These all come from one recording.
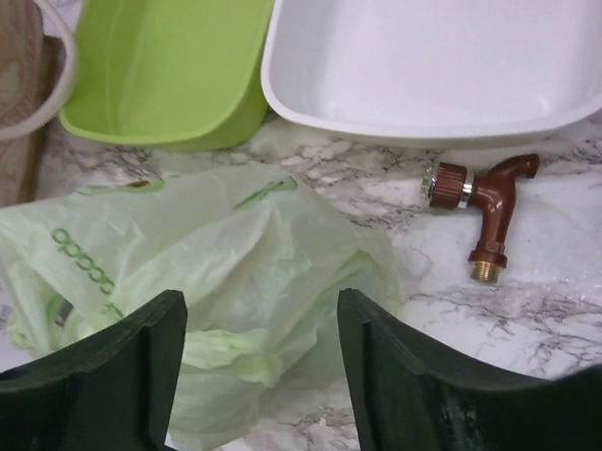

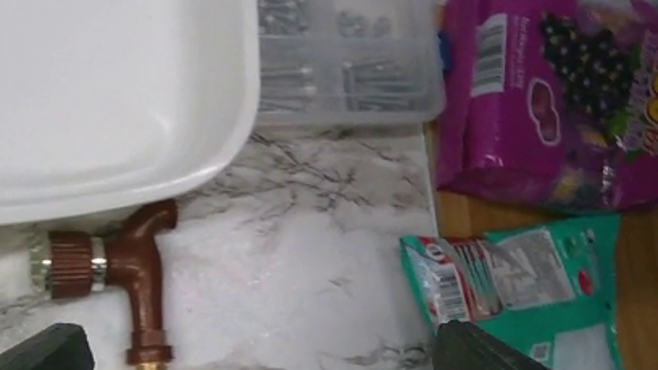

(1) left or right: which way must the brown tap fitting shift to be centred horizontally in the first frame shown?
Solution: Left
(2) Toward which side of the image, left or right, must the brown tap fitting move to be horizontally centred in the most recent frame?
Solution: Right
